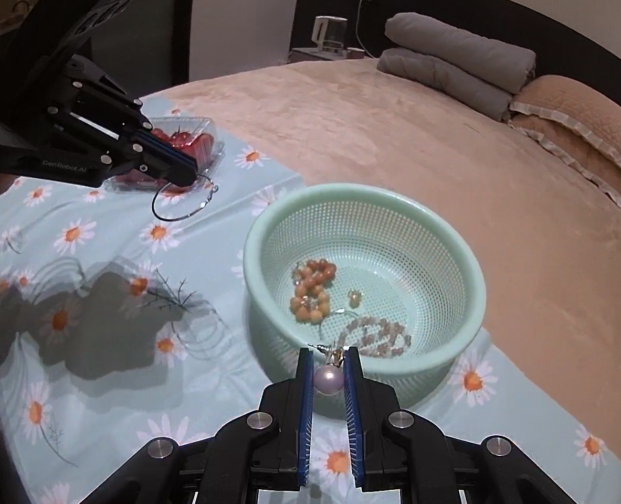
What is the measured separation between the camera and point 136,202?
39.1cm

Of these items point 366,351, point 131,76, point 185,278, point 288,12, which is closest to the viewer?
point 366,351

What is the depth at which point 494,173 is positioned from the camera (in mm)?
613

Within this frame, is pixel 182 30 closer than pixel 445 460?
No

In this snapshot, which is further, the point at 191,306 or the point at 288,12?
the point at 288,12

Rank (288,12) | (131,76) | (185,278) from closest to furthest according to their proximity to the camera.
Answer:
(185,278) → (131,76) → (288,12)

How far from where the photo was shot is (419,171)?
1.762ft

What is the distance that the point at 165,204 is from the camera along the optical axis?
1.275ft

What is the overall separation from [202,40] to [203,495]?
84.36 inches

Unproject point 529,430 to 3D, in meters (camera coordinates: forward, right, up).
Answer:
(0.220, 0.208, -0.165)

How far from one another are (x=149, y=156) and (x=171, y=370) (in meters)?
0.173

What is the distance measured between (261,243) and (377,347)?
13.8 centimetres

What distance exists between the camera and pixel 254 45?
1865 mm

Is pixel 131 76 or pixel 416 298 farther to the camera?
pixel 131 76

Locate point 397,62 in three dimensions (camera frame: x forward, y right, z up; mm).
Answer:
(1173, 359, 818)

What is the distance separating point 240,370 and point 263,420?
196 mm

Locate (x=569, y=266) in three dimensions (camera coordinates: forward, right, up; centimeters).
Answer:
(41.8, 43.7, -1.5)

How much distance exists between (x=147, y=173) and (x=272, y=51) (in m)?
2.286

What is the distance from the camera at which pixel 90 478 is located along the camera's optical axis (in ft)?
0.526

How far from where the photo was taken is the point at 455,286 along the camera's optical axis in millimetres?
283

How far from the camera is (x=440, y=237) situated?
1.006ft

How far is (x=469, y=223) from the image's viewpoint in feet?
1.465

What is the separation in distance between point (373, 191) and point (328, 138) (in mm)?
286
